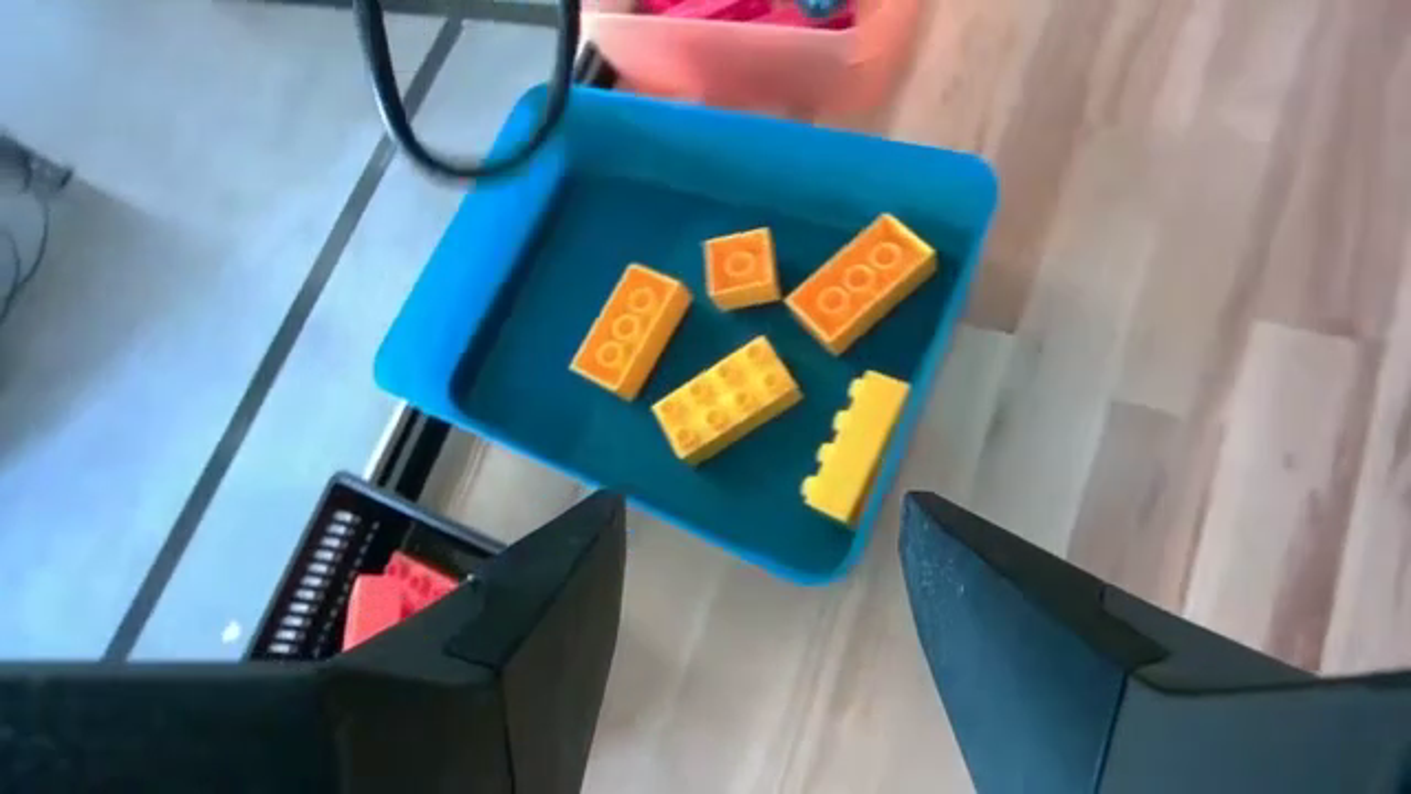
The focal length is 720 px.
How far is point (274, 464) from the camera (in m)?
1.55
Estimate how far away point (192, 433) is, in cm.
166.4
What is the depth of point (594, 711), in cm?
9.0
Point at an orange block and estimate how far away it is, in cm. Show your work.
Position in the image: (878, 267)
Endpoints: (809, 329), (917, 234)
Size in pixels = sqrt((917 - 809)**2 + (329 - 234)**2) = 144 px
Physical size ~ 6.6 cm
Depth = focal length * physical size / size in pixels = 720 * 6.6 / 144 = 33.0 cm
